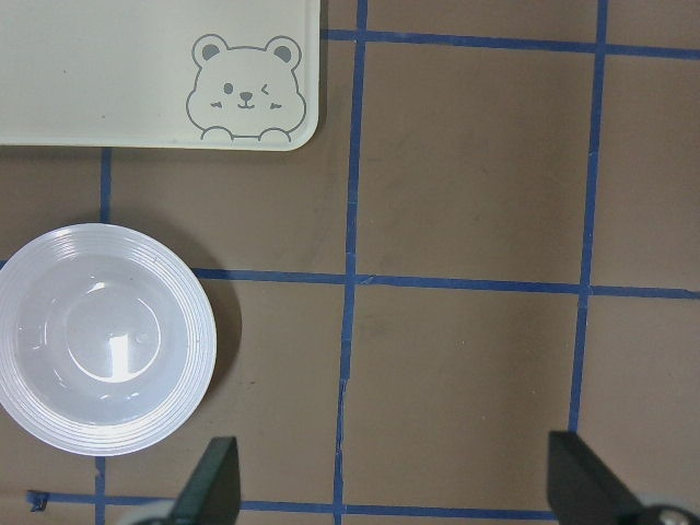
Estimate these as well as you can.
I need to know: is point x=293, y=33 over 23cm from the camera? Answer yes or no.
yes
Need depth of point x=219, y=80 from the camera. Report lengths in cm.
49.5cm
Range to point x=485, y=322? Report lengths in cm.
51.8cm
How much is the distance from point x=559, y=199 to point x=431, y=317? Report lengths in cm.
17.5cm
